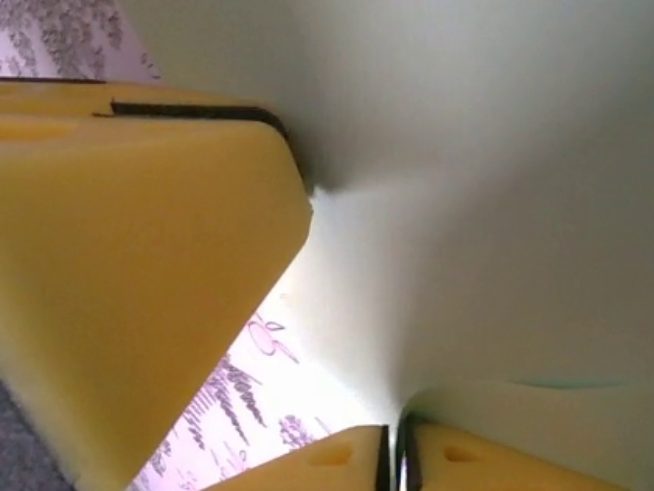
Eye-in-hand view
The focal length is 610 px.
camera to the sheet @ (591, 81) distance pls about 4.8 centimeters
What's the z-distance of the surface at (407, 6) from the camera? about 5.9 centimeters
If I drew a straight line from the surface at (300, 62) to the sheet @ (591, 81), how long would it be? about 3.9 centimeters
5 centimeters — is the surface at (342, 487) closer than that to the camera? no
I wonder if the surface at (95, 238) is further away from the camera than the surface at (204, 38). no
